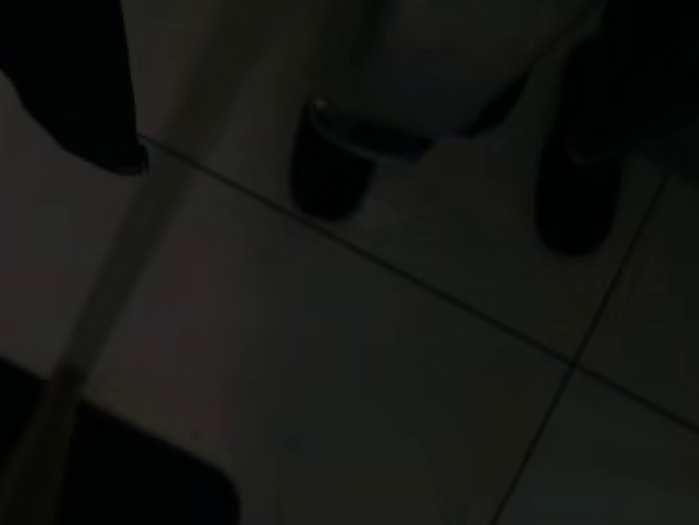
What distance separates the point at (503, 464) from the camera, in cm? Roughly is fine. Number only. 66
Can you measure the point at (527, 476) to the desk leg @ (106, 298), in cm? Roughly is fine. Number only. 41
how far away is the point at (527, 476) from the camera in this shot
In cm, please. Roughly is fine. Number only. 67
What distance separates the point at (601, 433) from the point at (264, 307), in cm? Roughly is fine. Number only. 32
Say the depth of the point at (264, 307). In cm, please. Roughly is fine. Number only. 65
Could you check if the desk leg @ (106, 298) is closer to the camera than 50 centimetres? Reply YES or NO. NO
